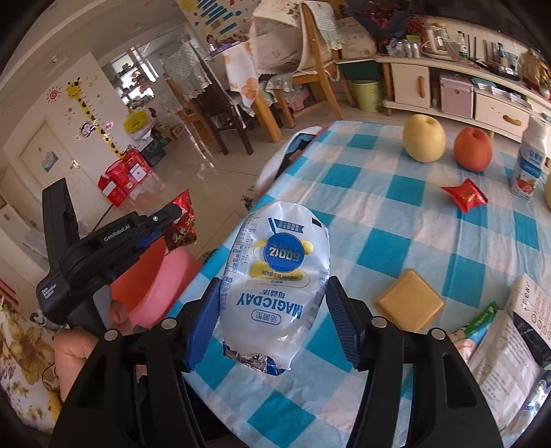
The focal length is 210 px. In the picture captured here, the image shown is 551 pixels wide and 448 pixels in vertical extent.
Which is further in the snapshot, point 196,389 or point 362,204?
point 362,204

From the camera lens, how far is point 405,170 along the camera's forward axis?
29.0 centimetres

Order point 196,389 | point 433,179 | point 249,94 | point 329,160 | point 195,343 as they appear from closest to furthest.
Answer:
point 195,343 → point 196,389 → point 433,179 → point 329,160 → point 249,94

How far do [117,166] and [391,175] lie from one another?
3.073 m

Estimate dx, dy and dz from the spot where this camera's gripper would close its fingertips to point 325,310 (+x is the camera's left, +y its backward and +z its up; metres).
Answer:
(-0.052, -0.086, -0.053)

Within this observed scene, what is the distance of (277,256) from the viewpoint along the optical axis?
0.111 metres

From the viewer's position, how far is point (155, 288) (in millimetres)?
271

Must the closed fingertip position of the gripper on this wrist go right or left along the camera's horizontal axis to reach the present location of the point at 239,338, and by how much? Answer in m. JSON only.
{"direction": "left", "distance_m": 0.020}

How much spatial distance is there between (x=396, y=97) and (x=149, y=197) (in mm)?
2369

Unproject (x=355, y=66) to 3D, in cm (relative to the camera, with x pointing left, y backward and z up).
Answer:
(-53.9, -106.3, 110.3)

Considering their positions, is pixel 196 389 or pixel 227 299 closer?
pixel 227 299

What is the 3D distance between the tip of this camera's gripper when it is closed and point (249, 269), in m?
0.030

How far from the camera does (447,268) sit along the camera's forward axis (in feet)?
0.594

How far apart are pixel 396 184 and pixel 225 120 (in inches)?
62.06

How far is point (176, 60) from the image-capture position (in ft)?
2.927

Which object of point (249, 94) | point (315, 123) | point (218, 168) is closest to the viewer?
point (249, 94)

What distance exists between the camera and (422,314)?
0.161 meters

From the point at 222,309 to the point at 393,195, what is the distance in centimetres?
27.4

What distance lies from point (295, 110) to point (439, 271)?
1.777 metres

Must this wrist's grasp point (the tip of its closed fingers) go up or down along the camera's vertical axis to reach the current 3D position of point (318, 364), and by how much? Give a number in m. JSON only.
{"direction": "down", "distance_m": 0.102}

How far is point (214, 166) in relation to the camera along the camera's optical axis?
163.8 cm

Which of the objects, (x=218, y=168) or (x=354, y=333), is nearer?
(x=354, y=333)

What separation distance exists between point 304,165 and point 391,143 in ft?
0.590

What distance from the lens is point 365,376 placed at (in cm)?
15.4

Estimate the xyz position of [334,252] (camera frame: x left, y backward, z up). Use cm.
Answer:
(-7.2, -25.6, -3.0)

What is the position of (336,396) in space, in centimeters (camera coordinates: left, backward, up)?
(-5.8, -15.2, -16.3)

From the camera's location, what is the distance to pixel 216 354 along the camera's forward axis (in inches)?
8.84
